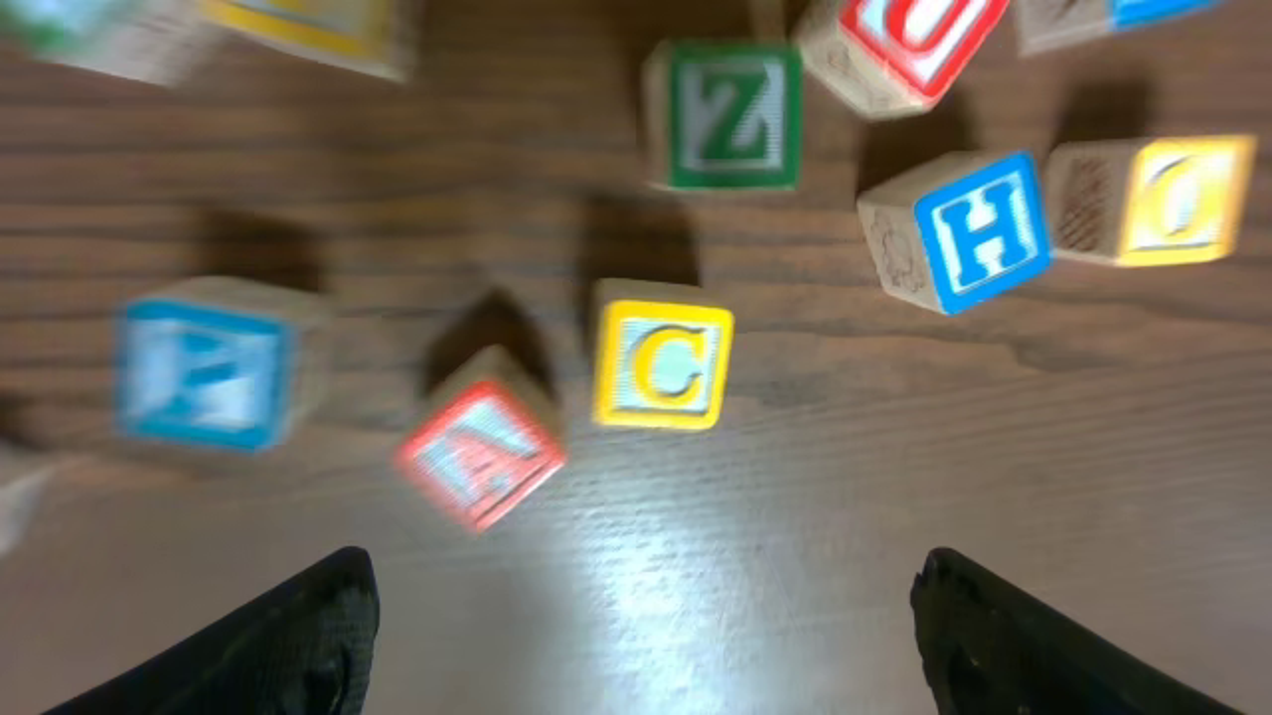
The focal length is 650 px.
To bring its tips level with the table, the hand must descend 9 cm.
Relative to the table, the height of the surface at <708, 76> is 3 cm.
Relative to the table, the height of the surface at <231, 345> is 3 cm.
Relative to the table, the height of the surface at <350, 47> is 3 cm.
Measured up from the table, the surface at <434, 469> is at 3 cm.
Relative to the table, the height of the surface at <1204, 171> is 3 cm.
